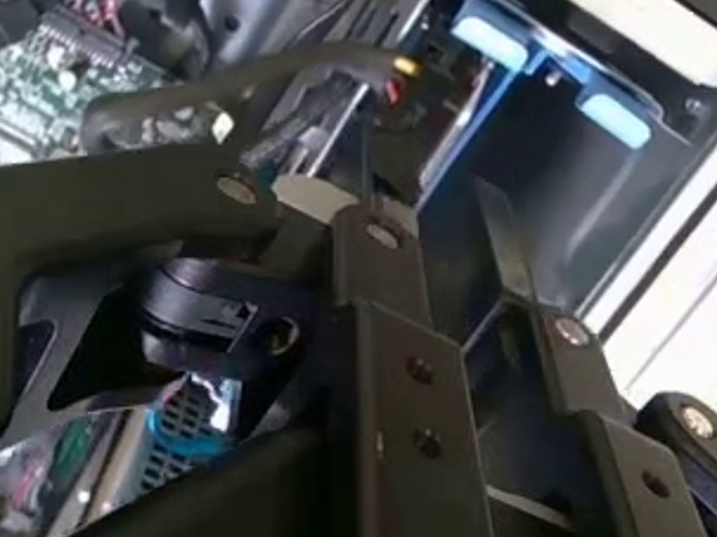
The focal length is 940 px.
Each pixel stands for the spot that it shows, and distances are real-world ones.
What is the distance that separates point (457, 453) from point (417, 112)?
12.3 centimetres

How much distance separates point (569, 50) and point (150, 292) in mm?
128

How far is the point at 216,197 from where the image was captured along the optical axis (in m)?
0.107

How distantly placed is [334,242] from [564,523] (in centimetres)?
4.4

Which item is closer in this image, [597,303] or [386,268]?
[386,268]

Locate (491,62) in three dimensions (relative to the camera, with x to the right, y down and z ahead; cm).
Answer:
(2.9, -4.6, 20.5)

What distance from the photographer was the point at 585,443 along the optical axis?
0.096 m

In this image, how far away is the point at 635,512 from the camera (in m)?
0.085

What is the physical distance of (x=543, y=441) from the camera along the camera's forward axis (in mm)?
105

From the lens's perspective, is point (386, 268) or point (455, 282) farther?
point (455, 282)

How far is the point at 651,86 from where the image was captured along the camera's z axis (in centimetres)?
20.0

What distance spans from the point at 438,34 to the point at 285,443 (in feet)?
0.439

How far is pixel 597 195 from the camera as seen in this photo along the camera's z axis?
0.246 m

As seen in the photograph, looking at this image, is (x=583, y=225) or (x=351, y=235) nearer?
(x=351, y=235)

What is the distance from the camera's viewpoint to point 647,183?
8.74 inches

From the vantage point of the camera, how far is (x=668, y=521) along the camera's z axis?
86mm

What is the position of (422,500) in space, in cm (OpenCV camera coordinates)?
(0.5, 1.9, 7.6)

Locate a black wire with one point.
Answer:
(237,107)
